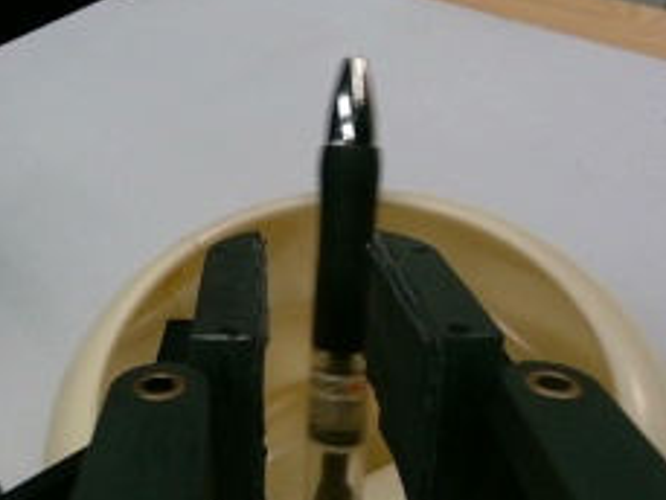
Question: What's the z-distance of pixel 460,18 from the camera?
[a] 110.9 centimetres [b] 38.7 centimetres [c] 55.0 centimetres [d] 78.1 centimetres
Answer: b

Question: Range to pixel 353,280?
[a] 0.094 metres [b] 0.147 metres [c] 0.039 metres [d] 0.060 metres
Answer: a

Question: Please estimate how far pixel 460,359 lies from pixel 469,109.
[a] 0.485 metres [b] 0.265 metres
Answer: b

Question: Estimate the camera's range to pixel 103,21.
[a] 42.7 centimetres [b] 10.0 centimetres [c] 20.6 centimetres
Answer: a

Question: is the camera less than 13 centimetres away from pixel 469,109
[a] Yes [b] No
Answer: b

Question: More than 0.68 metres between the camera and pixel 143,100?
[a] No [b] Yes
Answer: a

